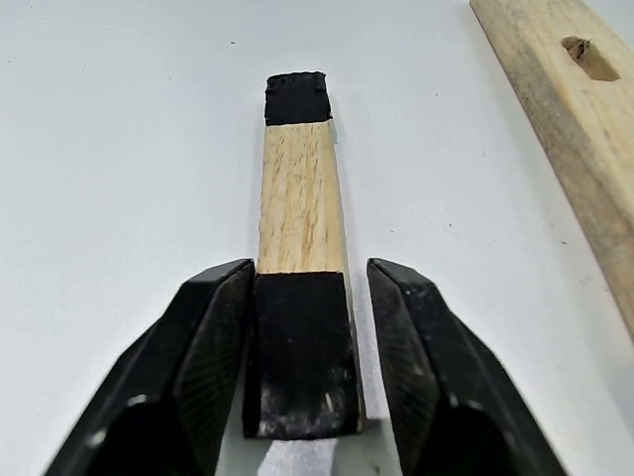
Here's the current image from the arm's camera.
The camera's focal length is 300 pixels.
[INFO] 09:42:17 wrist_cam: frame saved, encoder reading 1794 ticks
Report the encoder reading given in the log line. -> 1794 ticks
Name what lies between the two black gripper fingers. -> The bar with black ends
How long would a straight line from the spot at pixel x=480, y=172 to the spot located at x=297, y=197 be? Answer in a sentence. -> The direct distance between the spot at pixel x=480, y=172 and the spot located at x=297, y=197 works out to 7.9 cm.
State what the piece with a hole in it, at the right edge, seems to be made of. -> It seems to be made of wood.
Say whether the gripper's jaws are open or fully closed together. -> The gripper's jaws are open, with a gap between them.
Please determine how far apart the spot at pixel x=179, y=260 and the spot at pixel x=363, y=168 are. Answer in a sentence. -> Measured point to point, the spot at pixel x=179, y=260 and the spot at pixel x=363, y=168 are 8.3 cm apart.
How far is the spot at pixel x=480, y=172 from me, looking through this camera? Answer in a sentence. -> Looking through the camera, the spot at pixel x=480, y=172 is about 12.5 cm away.
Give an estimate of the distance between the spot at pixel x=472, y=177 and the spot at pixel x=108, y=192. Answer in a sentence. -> The direct distance between the spot at pixel x=472, y=177 and the spot at pixel x=108, y=192 works out to 15.2 cm.
